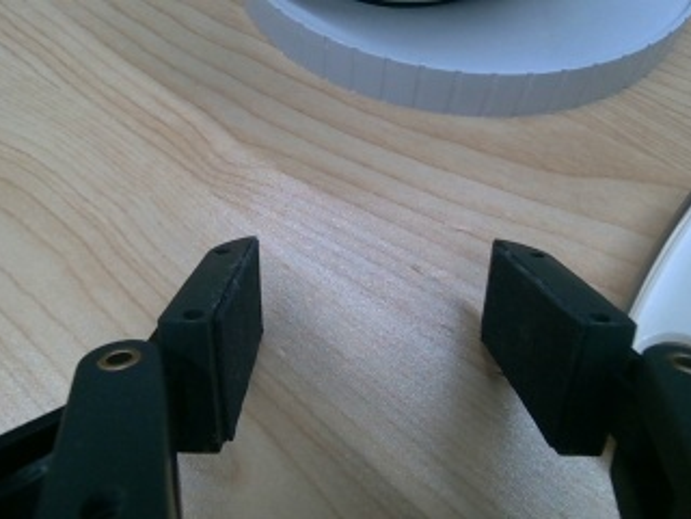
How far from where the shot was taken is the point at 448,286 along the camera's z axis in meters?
0.115

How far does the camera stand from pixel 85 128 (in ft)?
0.450

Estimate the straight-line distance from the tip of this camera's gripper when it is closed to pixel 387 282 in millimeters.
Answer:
4

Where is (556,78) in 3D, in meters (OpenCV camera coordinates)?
(0.060, -0.051, 0.134)

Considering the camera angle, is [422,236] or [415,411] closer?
[415,411]

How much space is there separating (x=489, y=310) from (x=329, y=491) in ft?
0.161

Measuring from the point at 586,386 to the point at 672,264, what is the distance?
0.057 m

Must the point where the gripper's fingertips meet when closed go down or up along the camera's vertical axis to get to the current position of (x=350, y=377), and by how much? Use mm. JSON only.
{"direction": "down", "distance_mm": 19}

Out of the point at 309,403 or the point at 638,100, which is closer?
the point at 309,403

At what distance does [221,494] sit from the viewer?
9.1cm

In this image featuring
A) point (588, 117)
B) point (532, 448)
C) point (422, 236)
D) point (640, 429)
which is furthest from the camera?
point (588, 117)

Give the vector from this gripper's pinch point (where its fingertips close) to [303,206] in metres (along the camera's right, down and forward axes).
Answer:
(-0.018, -0.021, 0.013)

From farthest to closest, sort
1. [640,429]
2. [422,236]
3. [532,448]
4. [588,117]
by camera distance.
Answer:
[588,117] → [422,236] → [532,448] → [640,429]

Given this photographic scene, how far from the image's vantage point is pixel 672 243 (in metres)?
0.108

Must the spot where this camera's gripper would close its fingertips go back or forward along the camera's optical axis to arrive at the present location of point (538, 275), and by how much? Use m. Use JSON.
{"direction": "back", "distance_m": 0.033}

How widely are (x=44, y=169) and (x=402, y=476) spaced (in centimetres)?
12.3

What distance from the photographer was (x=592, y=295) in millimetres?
74

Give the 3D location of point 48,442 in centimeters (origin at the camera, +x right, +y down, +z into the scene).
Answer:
(-4.1, 2.5, 6.3)

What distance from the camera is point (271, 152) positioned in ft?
0.440

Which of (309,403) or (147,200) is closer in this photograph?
(309,403)

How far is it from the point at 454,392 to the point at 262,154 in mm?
82

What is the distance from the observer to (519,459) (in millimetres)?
96

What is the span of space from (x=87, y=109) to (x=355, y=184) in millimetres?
86

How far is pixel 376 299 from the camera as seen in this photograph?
11.2 centimetres

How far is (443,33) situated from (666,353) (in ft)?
0.363

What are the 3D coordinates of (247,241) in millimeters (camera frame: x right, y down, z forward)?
(-19, -4, 92)

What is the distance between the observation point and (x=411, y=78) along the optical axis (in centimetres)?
13.6
